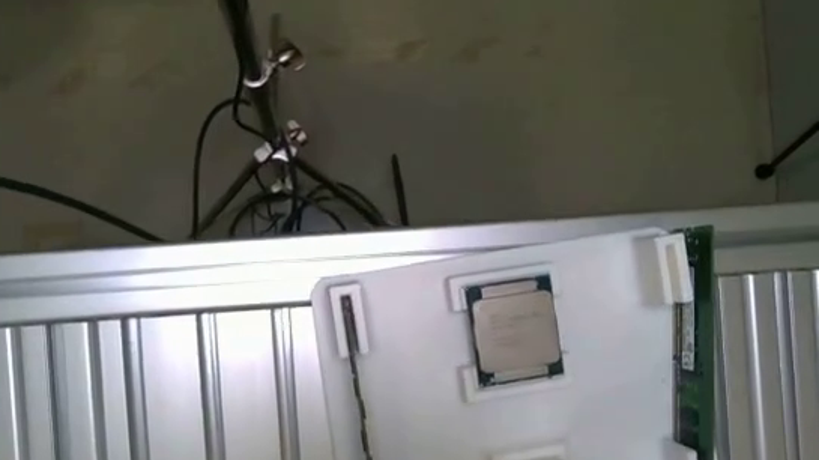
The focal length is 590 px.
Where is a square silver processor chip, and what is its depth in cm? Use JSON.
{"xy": [513, 313], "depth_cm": 29.8}
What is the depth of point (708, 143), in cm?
122.2
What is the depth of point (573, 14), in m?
1.218
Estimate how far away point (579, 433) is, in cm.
31.1
